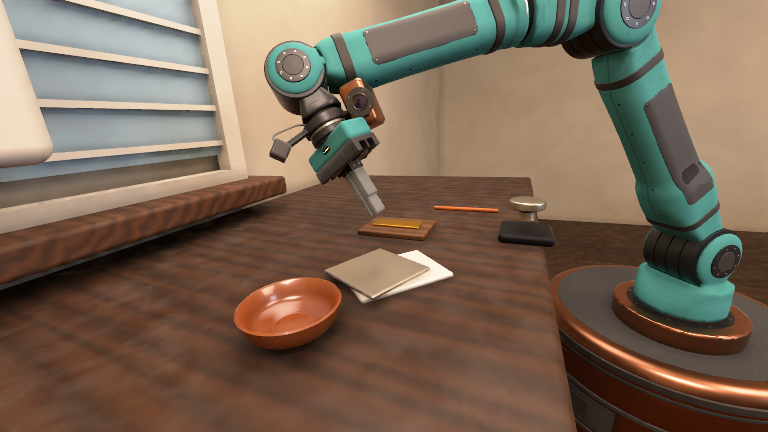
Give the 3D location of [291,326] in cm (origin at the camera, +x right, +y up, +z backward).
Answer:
(-10.1, -12.0, -33.4)

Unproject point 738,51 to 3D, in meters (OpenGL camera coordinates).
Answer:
(2.535, 1.176, -2.200)

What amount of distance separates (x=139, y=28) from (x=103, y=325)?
1.910 feet

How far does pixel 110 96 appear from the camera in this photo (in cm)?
57.7

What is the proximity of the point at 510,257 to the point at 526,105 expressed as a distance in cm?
277.6

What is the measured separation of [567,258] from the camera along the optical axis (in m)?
2.165

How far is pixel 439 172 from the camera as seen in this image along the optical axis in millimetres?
3275

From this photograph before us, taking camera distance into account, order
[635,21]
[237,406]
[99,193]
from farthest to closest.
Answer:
[99,193] > [635,21] > [237,406]

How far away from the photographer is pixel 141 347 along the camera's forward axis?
325 mm

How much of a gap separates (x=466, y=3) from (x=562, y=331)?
2.681ft

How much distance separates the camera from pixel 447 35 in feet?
1.511

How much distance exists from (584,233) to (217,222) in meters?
2.796

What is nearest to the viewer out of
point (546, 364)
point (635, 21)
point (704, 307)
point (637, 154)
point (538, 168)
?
point (546, 364)

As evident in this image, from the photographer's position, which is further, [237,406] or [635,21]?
[635,21]

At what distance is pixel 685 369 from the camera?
65.4cm

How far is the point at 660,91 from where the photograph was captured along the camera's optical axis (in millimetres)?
562

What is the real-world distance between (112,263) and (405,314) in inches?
21.55

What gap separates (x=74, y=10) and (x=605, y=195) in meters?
3.369

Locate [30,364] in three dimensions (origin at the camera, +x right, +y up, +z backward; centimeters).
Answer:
(-35.5, -14.9, -30.9)

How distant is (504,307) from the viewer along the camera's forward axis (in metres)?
0.359

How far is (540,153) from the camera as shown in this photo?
2.865m

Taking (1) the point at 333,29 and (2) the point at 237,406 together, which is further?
(1) the point at 333,29
